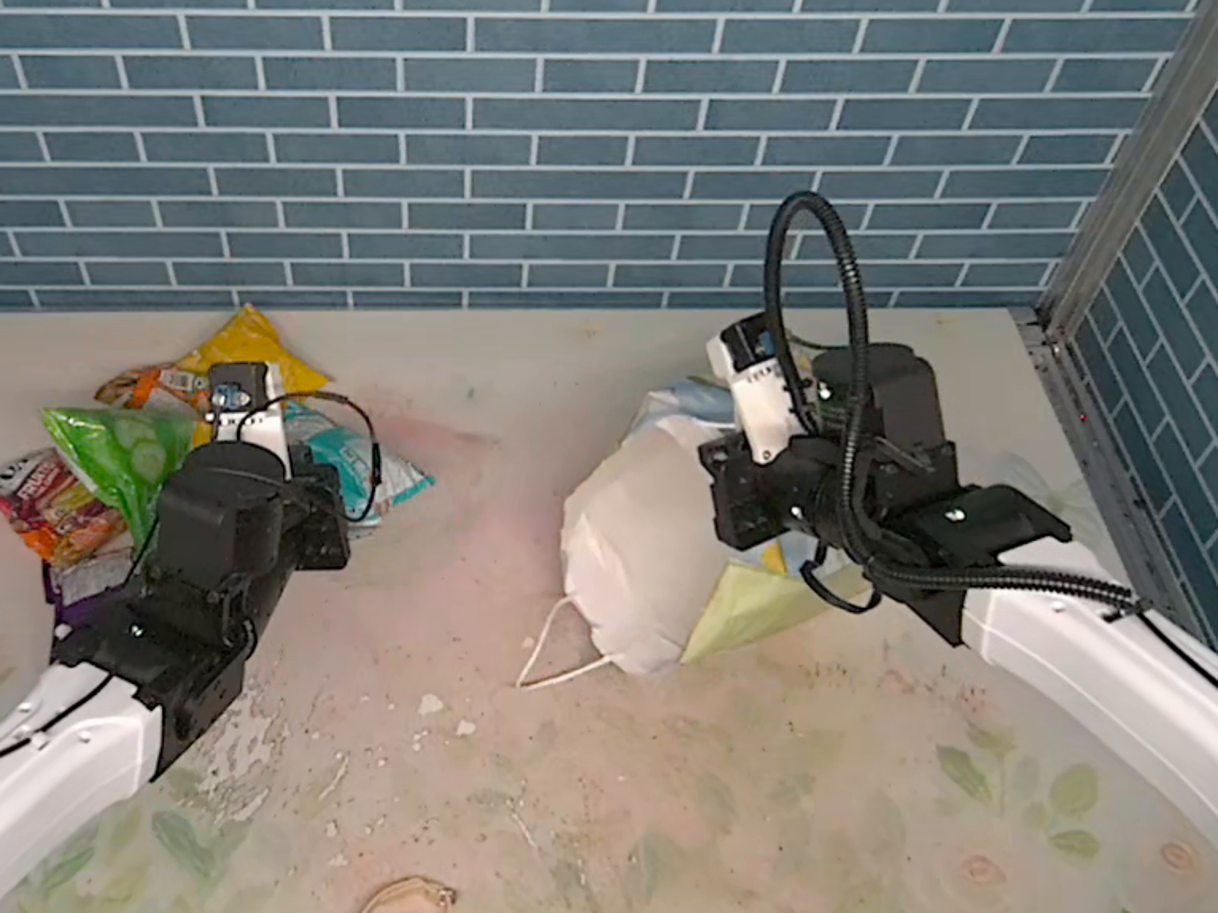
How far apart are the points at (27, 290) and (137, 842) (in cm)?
64.3
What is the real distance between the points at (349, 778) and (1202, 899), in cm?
63.9
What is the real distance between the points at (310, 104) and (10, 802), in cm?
74.6
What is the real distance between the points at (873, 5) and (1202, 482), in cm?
52.1
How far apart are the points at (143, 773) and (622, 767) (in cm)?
45.2
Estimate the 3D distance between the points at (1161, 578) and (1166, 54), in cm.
47.9
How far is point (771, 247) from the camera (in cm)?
69.2
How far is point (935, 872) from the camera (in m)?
0.87
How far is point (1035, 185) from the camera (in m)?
1.16
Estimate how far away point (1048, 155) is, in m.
1.13
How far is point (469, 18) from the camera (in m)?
1.02
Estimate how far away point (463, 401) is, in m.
1.18
